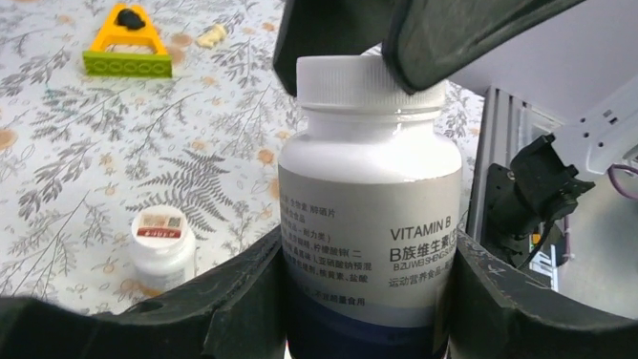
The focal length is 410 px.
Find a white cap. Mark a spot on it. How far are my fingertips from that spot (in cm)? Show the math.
Where the fingertips would meet: pixel (368, 232), depth: about 14.9 cm
White cap: pixel (343, 81), depth: about 9.0 cm
Ahead = object depth - fingertip depth = 9.0 - 14.9 = -5.9 cm
Right of the fingertips: about -0.5 cm
Down from the fingertips: about -4.1 cm
Distance = sqrt(ahead^2 + right^2 + down^2) = sqrt((-5.9)^2 + (-0.5)^2 + (-4.1)^2) = 7.2 cm
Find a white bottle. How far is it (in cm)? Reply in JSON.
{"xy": [162, 252], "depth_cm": 30.8}
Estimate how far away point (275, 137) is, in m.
0.545
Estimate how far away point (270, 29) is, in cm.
67.6
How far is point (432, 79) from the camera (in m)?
0.085
